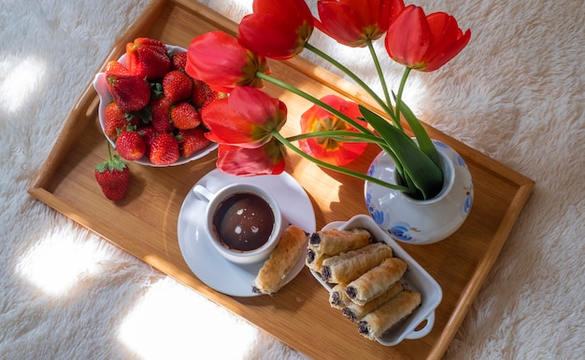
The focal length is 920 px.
What's the front-to-back distance from the point at (264, 131) to the white ceramic vase at (419, 211), relative to the camera? Report lengths in cm.
Answer: 12.2
What's the camera's distance to the rolled pastry at (280, 261)? Report lengths in cm.
Answer: 98.9
Tell me the distance between the camera and the white ceramic bowl at (408, 281). Report lengths in cm.
Answer: 97.7
From where this photo was taken, how far away is the white coffee cup at (242, 221)? Report lengths in cm.
Answer: 100.3
